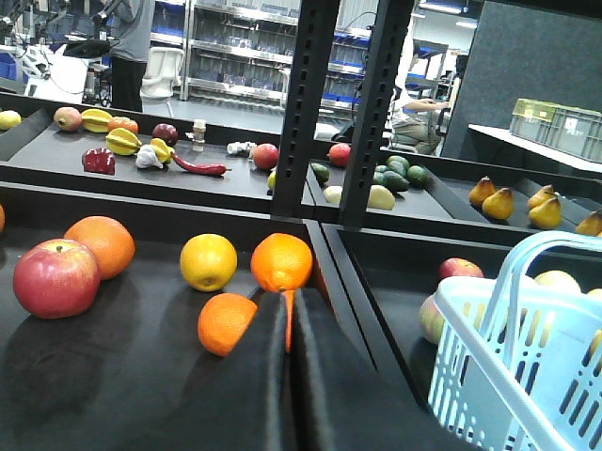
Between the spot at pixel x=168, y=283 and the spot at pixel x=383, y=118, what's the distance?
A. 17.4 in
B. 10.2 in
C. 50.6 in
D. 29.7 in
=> A
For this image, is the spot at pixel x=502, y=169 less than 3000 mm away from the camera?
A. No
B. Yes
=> B
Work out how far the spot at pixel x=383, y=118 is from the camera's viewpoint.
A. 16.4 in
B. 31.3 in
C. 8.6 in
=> B
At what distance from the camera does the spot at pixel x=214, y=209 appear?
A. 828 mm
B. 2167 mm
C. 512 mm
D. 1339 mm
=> A
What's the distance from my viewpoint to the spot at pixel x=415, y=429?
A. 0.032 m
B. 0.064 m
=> B
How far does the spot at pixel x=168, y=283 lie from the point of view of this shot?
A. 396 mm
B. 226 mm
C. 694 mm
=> C
